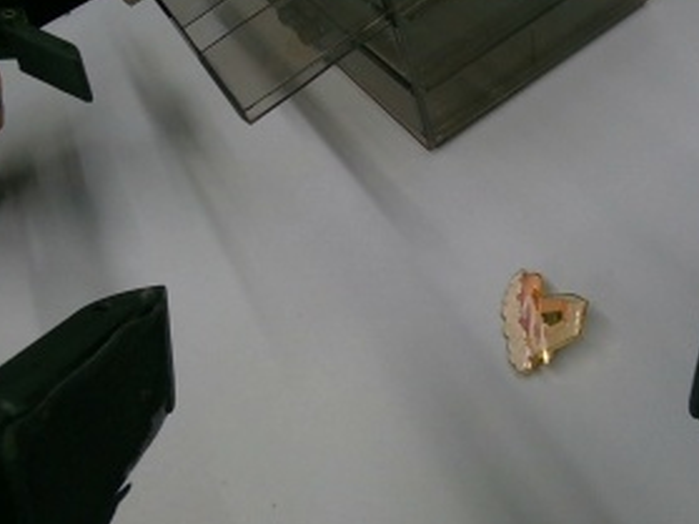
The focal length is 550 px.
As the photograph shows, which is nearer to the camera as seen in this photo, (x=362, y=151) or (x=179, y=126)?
(x=362, y=151)

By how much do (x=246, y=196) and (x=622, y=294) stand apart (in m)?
0.178

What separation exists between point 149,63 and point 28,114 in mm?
93

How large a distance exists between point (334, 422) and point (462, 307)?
65 mm

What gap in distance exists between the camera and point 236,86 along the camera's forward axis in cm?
18.6

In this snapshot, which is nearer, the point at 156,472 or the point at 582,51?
the point at 156,472

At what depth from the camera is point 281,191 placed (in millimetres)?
270

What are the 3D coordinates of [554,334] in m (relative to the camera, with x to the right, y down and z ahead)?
(0.070, 0.025, 0.182)

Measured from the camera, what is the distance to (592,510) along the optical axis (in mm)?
161

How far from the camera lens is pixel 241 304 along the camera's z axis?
0.799ft

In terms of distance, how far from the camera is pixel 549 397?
181mm

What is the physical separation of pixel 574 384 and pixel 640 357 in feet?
0.077

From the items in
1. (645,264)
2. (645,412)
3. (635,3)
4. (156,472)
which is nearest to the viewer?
(645,412)

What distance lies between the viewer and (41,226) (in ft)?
1.037

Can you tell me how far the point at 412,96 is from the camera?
230 mm

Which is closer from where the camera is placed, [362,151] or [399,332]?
[399,332]

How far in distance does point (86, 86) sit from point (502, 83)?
193 millimetres

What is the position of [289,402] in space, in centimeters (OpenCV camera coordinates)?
(-2.3, 5.4, 21.2)

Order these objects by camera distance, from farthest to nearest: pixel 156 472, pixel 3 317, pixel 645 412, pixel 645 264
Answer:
pixel 3 317 > pixel 156 472 > pixel 645 264 > pixel 645 412

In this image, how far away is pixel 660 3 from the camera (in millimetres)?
255

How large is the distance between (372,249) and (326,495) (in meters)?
0.100

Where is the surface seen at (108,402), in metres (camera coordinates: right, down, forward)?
(-0.029, 0.017, 0.067)

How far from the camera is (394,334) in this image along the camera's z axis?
8.33 inches
